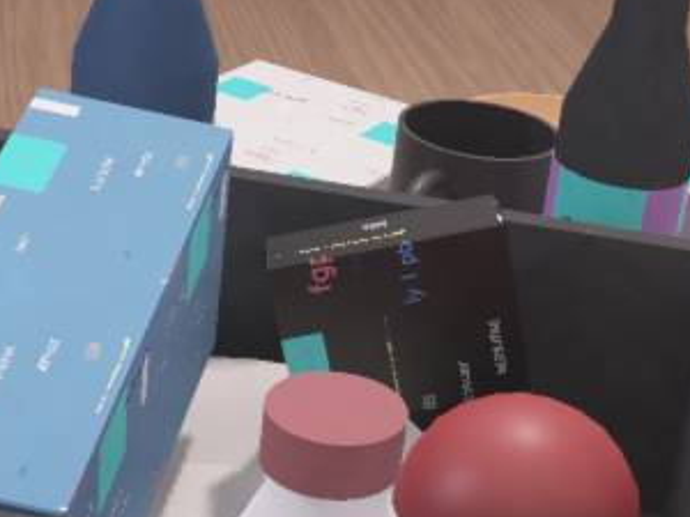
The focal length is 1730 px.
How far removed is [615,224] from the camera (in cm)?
71.6

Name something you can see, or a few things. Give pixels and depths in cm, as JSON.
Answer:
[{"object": "box", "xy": [403, 302], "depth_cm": 60.8}]

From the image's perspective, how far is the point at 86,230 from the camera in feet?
1.76

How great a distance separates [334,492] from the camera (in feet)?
1.15

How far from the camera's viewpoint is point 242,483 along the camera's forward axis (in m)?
0.63
